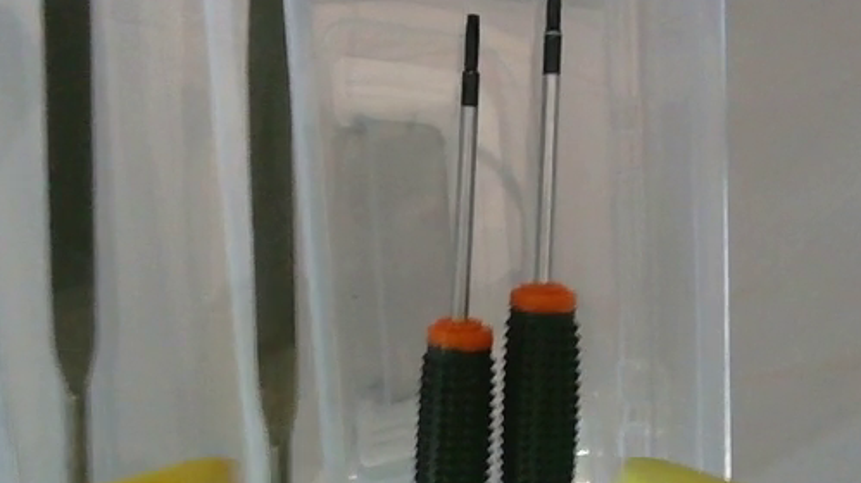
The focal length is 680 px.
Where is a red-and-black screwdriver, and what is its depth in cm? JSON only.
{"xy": [458, 371], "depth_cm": 11.2}
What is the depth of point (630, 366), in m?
0.235
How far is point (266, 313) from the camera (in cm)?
11.4
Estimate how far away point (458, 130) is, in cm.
22.1
